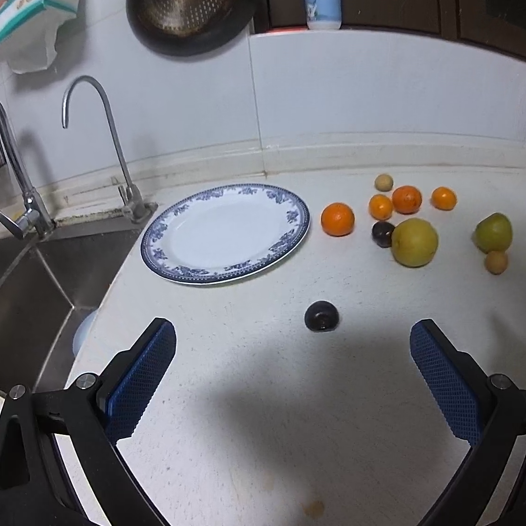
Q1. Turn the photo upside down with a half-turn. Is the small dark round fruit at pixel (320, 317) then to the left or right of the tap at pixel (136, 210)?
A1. Left.

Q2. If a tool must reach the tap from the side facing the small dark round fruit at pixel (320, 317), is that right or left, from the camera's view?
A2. Right.

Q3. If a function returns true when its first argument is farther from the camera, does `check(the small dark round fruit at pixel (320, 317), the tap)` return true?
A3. No.

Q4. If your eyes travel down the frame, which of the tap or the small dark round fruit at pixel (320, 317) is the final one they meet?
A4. The small dark round fruit.

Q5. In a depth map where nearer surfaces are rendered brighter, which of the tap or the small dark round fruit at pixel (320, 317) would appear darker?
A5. The tap.

